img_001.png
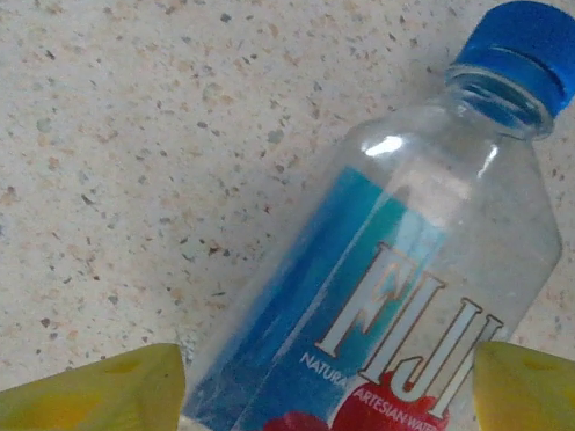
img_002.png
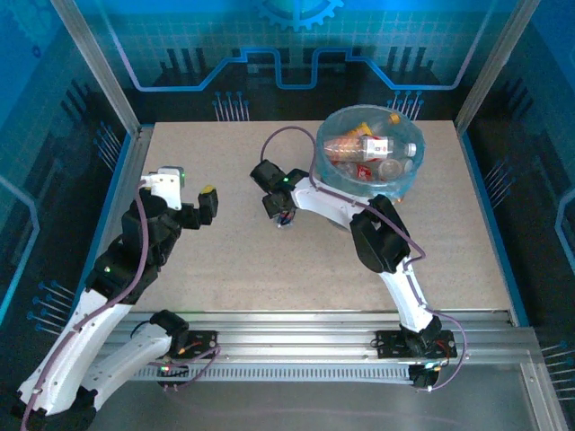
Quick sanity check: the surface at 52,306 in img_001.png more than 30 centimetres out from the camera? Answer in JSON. {"value": false}
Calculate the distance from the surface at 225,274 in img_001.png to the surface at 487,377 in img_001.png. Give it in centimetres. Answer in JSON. {"value_cm": 8.1}
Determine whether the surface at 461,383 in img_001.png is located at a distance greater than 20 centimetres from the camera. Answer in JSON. {"value": false}
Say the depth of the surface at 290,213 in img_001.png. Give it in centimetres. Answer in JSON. {"value_cm": 14.1}
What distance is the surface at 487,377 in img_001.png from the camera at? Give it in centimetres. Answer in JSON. {"value_cm": 8.5}
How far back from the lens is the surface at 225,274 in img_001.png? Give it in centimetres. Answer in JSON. {"value_cm": 14.1}
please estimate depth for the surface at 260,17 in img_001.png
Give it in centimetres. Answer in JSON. {"value_cm": 13.8}
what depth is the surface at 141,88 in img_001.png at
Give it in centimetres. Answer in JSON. {"value_cm": 13.7}
